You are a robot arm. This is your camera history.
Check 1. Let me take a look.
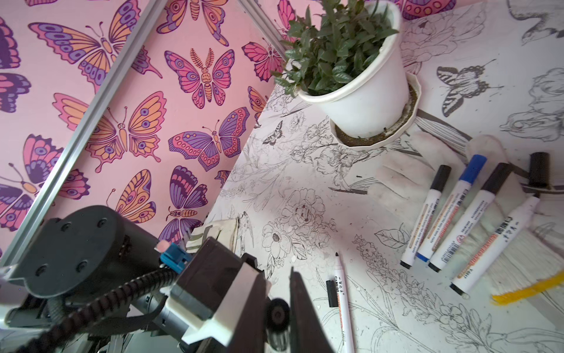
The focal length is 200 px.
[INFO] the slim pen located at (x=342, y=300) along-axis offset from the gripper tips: 12.3 centimetres
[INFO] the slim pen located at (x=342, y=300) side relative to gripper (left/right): Right
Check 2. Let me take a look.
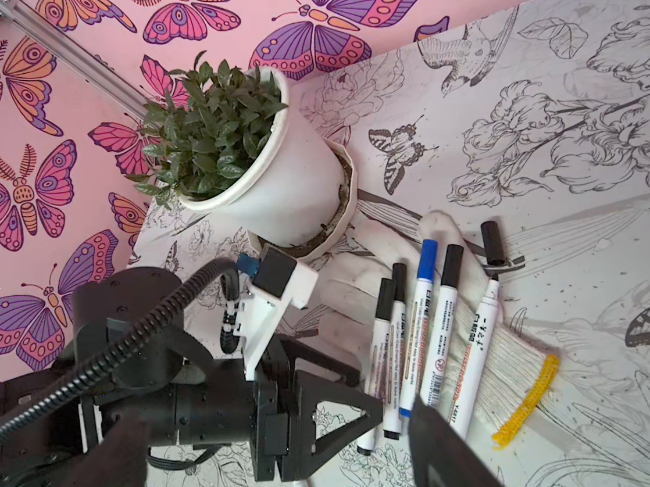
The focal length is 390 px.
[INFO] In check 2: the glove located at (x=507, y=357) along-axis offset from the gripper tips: 15.2 centimetres
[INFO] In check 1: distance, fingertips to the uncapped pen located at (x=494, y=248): 25.6 centimetres
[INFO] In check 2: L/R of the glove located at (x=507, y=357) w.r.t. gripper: Right
